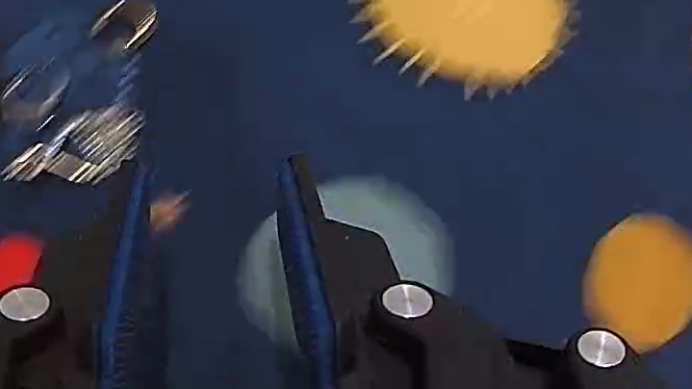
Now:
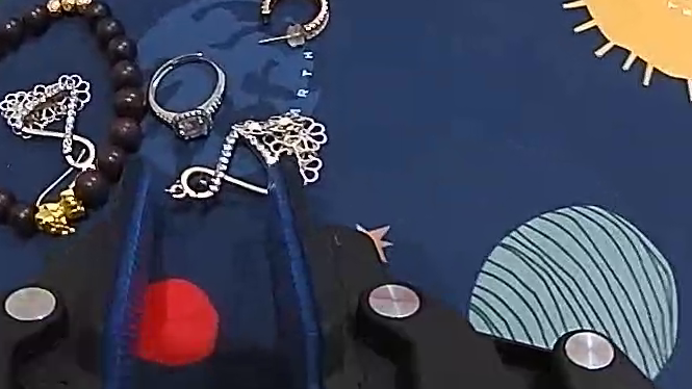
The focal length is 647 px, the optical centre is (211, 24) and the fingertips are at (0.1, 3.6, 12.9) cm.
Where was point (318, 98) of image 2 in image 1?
[139, 94]
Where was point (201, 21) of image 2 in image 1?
[52, 37]
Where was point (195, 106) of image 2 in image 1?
[39, 107]
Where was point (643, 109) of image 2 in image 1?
[424, 104]
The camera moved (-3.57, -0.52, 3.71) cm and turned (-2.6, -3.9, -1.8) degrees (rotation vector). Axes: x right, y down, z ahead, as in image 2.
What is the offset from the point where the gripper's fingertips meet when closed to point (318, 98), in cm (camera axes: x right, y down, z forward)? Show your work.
Match in image 1: (139, 94)
Lens distortion: small
With the camera's turn undone = (139, 94) rotated by (2.6, 3.9, 1.8) degrees = (182, 63)
Parallax in x = 182 − 318 = -136 px
Pixels from centre = 182 − 211 = -29 px
Depth = (focal length × move right − pixels from centre × move ahead) / parallax = (647 × (-3.57) − (-29) × 3.71) / (-136) = (-2309.79 − (-107.59)) / (-136) = -2202.2 / (-136) = 16.2 cm
Right of the camera = (x − centre x) × depth / focal length = (318 − 211) × 16.2 / 647 = 2.7 cm
Down from the camera = (y − centre y) × depth / focal length = (98 − 24) × 16.2 / 647 = 1.9 cm
Offset = (right, down, depth) − fingertips = (2.7, 1.9, 16.2) − (0.1, 3.6, 12.9) = (2.6, -1.7, 3.3) cm
Between the fingers? no
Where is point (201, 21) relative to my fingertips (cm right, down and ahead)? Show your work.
Match in image 1: (52, 37)
Lens distortion: small
With the camera's turn undone = (52, 37) rotated by (2.6, 3.9, 1.8) degrees = (98, 3)
Parallax in x = 98 − 201 = -103 px
Pixels from centre = 98 − 211 = -113 px
Depth = (focal length × move right − pixels from centre × move ahead) / parallax = (647 × (-3.57) − (-113) × 3.71) / (-103) = (-2309.79 − (-419.23)) / (-103) = -1890.56 / (-103) = 18.4 cm
Right of the camera = (x − centre x) × depth / focal length = (201 − 211) × 18.4 / 647 = -0.3 cm
Down from the camera = (y − centre y) × depth / focal length = (21 − 24) × 18.4 / 647 = -0.1 cm
Offset = (right, down, depth) − fingertips = (-0.3, -0.1, 18.4) − (0.1, 3.6, 12.9) = (-0.4, -3.7, 5.5) cm
Between the fingers? no
